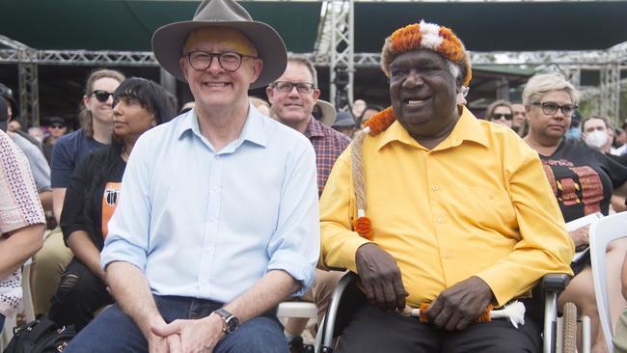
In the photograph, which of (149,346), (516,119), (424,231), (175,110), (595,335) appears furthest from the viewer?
(516,119)

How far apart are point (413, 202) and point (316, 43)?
37.0ft

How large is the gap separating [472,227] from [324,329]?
739 millimetres

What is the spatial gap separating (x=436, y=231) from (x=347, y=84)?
26.7ft

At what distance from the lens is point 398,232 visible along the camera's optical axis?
8.31 feet

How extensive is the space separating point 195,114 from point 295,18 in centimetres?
952

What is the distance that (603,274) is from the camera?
2477 millimetres

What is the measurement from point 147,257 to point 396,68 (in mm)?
1316

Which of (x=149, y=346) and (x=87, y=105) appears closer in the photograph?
(x=149, y=346)

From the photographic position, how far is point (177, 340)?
2014mm

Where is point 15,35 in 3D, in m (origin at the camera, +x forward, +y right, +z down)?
(13.04, -6.39, -3.04)

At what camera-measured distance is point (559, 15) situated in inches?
479

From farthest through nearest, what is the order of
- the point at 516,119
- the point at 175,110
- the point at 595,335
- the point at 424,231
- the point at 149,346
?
the point at 516,119 > the point at 175,110 > the point at 595,335 > the point at 424,231 > the point at 149,346

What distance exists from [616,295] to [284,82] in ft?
7.34

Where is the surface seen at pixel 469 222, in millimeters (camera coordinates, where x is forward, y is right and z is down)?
(2504, 643, 189)

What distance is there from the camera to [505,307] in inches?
93.0

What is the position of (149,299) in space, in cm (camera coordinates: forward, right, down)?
(218, -59, 44)

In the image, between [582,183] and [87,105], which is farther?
[87,105]

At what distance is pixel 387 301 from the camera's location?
235 cm

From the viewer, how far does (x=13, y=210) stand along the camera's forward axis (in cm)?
236

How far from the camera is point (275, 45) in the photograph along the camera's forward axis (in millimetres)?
2514

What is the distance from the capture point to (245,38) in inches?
97.0

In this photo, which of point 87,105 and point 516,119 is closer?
point 87,105
